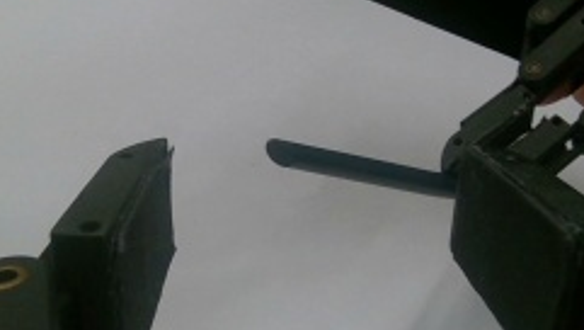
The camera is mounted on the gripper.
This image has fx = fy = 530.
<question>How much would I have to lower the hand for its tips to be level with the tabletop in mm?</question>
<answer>104 millimetres.</answer>
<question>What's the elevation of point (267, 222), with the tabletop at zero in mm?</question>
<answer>0 millimetres.</answer>
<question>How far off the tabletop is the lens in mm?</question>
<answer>173 millimetres.</answer>
